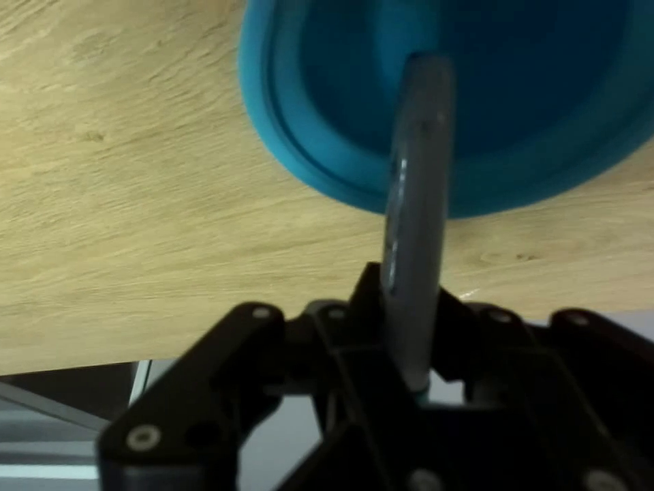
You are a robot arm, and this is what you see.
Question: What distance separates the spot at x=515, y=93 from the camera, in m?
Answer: 0.143 m

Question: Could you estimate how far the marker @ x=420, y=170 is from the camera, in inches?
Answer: 4.6 in

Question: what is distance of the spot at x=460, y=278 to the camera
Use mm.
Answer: 331 mm

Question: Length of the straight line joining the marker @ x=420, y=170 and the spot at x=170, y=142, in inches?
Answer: 6.2 in

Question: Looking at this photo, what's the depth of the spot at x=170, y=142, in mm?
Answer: 237 mm

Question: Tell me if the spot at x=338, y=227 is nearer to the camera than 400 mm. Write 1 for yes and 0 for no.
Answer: 1

